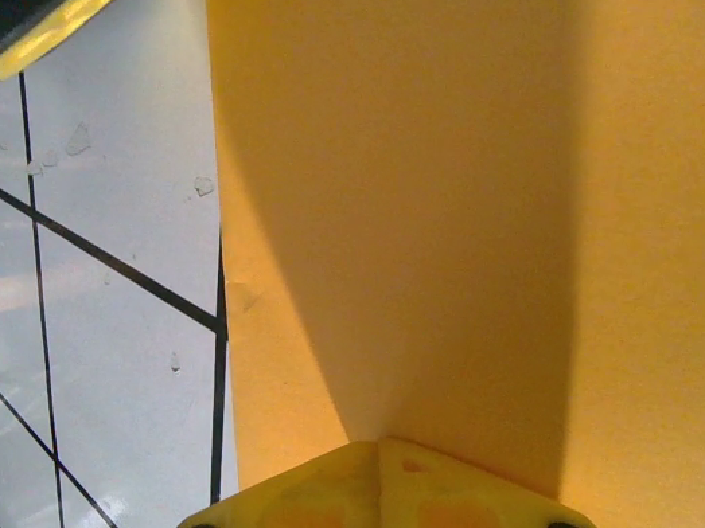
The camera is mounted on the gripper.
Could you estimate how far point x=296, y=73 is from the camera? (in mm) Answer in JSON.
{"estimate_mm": 90}

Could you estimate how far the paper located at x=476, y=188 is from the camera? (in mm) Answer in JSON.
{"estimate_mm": 72}

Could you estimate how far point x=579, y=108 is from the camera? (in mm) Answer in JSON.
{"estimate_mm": 62}

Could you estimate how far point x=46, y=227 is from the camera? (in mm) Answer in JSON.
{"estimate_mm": 171}

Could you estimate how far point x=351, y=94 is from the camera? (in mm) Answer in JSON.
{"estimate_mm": 83}

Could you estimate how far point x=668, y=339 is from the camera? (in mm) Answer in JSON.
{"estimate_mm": 60}

